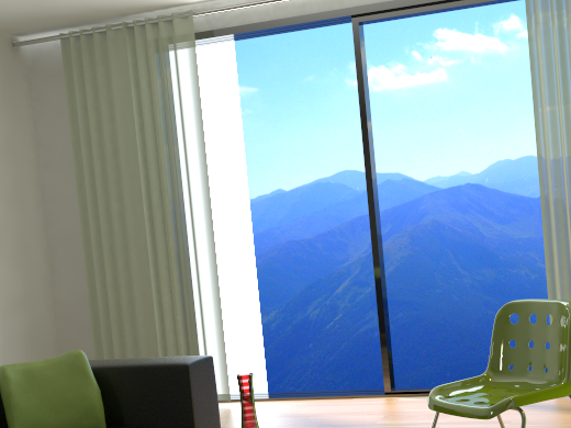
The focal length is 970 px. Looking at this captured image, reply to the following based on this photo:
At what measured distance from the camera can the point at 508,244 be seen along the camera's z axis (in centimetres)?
1198

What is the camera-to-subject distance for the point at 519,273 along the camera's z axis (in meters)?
11.9

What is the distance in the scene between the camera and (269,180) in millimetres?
12350

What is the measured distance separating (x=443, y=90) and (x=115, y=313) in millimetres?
6669

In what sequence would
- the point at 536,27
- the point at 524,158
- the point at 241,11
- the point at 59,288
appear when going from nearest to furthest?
the point at 536,27
the point at 241,11
the point at 59,288
the point at 524,158

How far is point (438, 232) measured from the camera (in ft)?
40.1

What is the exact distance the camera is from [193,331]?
21.4ft

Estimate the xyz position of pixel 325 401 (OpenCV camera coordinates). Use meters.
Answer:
(0.26, 1.21, 6.24)

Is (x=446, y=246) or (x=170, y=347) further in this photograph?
(x=446, y=246)

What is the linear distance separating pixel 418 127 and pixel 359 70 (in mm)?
6170

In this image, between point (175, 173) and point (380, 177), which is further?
point (380, 177)

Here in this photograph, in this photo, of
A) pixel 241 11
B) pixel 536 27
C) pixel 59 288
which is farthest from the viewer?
pixel 59 288

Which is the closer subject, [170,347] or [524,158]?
[170,347]

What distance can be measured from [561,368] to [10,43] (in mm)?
4700

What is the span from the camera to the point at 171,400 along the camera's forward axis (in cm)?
410

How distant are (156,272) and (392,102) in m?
6.37

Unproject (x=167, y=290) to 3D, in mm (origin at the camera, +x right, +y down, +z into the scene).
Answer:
(-793, 516, 6588)

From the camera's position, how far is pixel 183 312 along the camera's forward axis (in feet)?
21.5

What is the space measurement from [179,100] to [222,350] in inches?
66.0

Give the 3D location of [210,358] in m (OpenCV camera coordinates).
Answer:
(-0.33, 0.63, 4.26)

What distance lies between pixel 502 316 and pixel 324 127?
27.9 feet

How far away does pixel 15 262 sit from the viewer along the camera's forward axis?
6.72 meters

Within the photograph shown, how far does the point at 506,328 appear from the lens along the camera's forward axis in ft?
13.3
